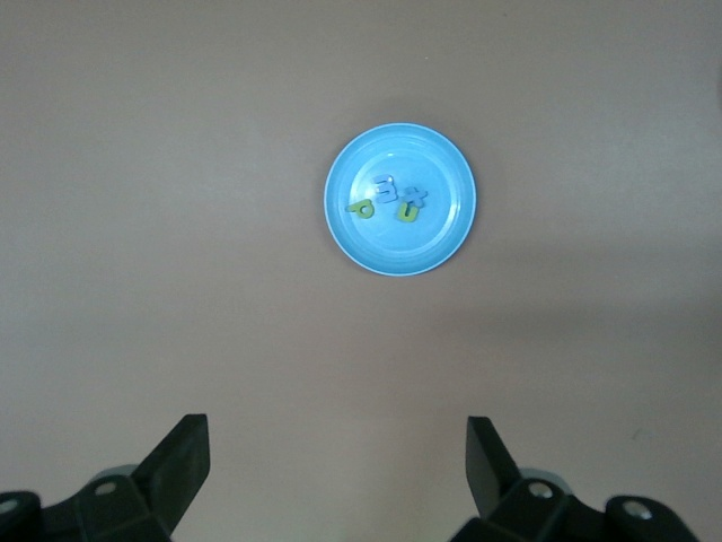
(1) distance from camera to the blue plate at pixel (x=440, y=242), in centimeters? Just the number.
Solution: 59.2
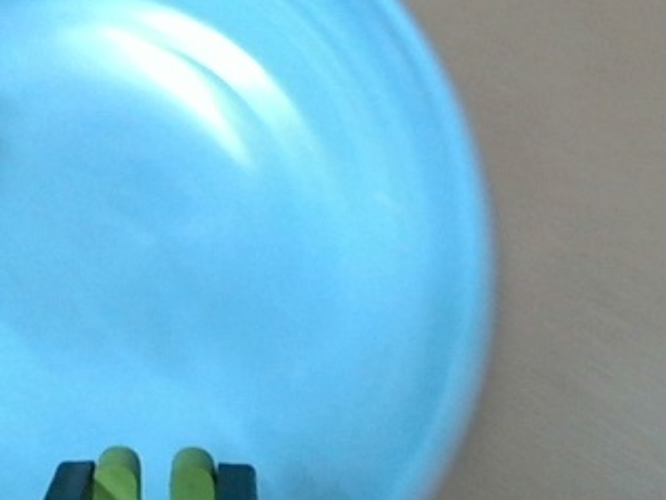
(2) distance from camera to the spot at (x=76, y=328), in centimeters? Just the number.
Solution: 20.6
